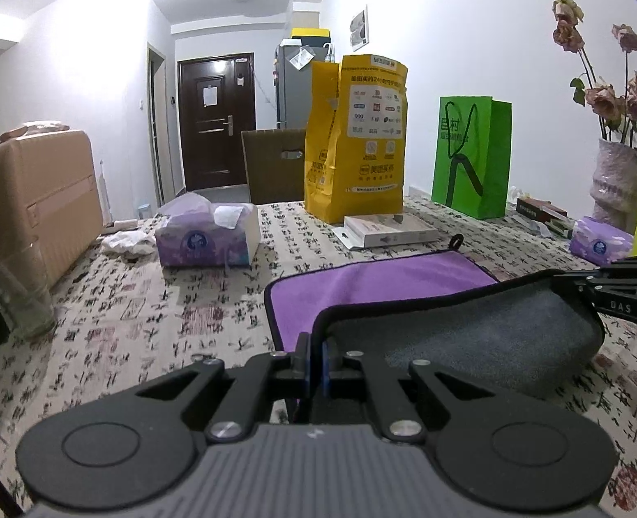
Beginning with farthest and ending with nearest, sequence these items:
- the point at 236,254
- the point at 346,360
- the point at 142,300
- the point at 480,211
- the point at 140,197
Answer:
the point at 140,197, the point at 480,211, the point at 236,254, the point at 142,300, the point at 346,360

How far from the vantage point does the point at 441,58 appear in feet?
3.690

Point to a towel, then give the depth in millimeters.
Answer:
[376,287], 336 millimeters

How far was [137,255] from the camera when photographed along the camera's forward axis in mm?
439

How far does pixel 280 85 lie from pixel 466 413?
3155 mm

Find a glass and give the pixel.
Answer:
[19, 295]

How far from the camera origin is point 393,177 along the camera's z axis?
0.550m

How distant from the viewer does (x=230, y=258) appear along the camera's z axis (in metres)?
0.386

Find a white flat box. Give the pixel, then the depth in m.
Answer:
(388, 231), 0.447 m

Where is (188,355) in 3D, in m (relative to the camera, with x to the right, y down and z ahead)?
(-0.114, 0.083, 0.241)

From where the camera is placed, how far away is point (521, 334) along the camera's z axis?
0.208 meters

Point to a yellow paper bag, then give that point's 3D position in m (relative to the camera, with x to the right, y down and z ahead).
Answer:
(356, 139), at (0.062, -0.199, 0.480)

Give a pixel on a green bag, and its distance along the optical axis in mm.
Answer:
(471, 155), 576 mm

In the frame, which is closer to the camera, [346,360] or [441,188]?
[346,360]

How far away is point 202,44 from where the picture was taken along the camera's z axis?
3472 millimetres

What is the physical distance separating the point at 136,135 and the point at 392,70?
2.857 m

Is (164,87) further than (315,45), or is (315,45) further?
(164,87)

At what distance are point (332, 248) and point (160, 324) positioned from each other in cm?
26.1

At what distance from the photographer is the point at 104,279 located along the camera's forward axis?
1.178 ft

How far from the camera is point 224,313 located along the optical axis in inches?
11.90

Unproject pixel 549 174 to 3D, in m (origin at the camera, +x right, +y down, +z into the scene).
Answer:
(0.724, -0.270, 0.734)

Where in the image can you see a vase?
(615,180)

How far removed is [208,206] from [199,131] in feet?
14.319
